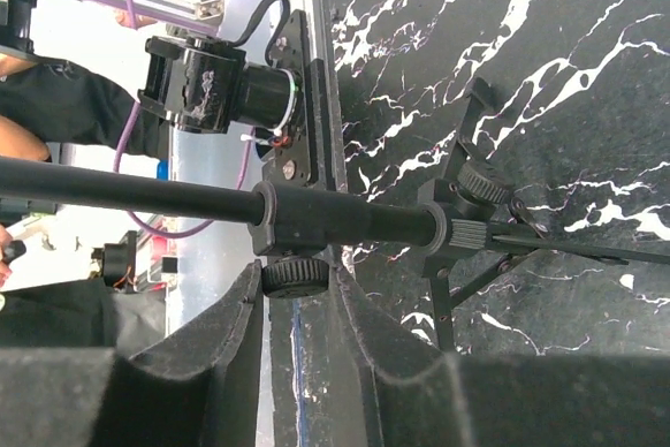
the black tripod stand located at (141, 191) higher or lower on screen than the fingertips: higher
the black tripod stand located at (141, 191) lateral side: left
